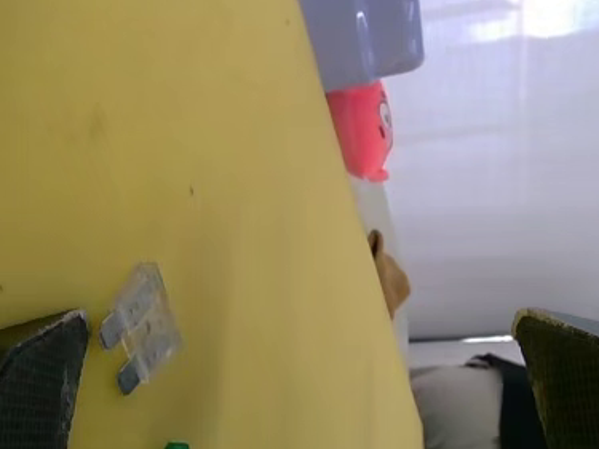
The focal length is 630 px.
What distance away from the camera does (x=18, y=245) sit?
8.8cm

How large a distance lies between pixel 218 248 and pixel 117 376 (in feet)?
0.197

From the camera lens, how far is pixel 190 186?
15.1cm

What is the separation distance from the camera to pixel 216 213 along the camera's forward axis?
0.166m

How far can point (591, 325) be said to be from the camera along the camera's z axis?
90 mm

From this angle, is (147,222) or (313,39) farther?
(313,39)

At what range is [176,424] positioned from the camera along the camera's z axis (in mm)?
128

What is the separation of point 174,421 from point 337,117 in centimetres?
33.5

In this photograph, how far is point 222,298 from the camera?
0.533ft

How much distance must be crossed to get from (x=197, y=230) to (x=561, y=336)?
8.7cm

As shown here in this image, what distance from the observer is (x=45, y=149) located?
9.8cm

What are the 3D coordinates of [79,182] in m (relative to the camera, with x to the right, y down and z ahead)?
(-0.038, -0.007, 0.106)

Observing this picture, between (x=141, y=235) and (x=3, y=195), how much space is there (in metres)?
0.037

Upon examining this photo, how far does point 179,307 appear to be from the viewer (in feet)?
0.445

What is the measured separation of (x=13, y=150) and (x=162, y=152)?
48mm

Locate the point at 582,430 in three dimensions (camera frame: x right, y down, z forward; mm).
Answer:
(36, 27, 83)

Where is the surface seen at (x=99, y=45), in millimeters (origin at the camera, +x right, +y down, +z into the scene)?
(-38, -34, 120)

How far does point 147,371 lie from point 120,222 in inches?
1.13

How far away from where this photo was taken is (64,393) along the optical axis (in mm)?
83
